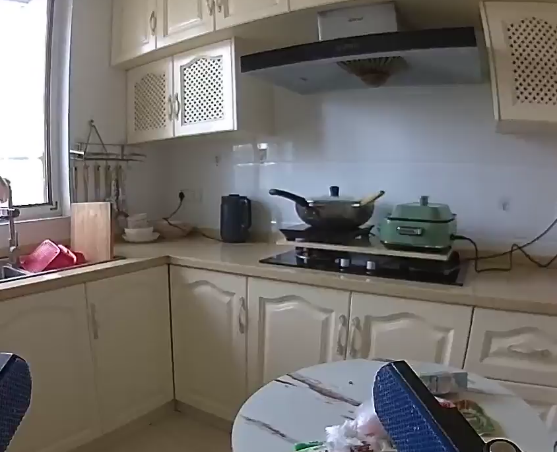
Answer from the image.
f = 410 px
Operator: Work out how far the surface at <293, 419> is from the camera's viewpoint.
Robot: ~66 cm
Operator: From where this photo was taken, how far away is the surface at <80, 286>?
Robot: ~141 cm
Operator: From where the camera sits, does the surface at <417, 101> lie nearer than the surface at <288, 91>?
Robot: yes
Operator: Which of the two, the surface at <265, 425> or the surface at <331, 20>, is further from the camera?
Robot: the surface at <331, 20>
